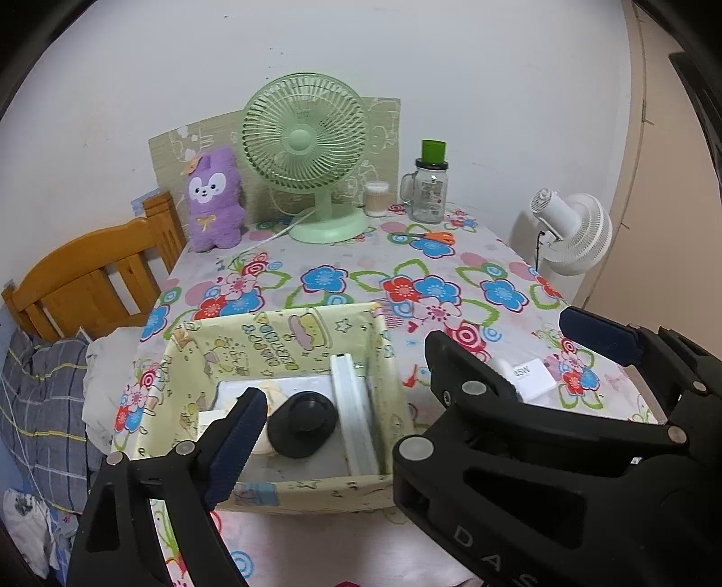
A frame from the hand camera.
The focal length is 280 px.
### Taking depth into account, what's the distance between the white flat slab seen at (x=354, y=407) and the purple plush seen at (x=212, y=203)? No need to be exact. Reply in plain English.
Best guess: 0.50 m.

### Out of the purple plush seen at (x=212, y=203) and the yellow cartoon-print box seen at (x=289, y=332), which one is the farther away? Reply in plain English.
I'd go with the purple plush.

### Say the depth of the small jar seen at (x=377, y=203). No need to be exact. Reply in plain English.
About 0.60 m.

### What's the camera's distance to the black round disc seen at (x=303, y=425)? No need to be exact. Reply in plain English.
The black round disc seen at (x=303, y=425) sits about 0.23 m away.

### So how far away from us is the white flat slab seen at (x=354, y=407) in this picture? No need to be exact. Reply in plain English.
It's roughly 0.22 m from the lens.

### What distance is the white adapter seen at (x=533, y=377) from the camera at? No need to be exact. Reply in plain English.
Somewhere near 0.26 m.

### Tell me how far into the scene the green fan seen at (x=307, y=149) sits, measured from the camera. No need to be exact. Reply in plain English.
The depth is 0.36 m.

### Depth to the point at (x=318, y=344), please. No need to be exact. Reply in plain English.
About 0.25 m.

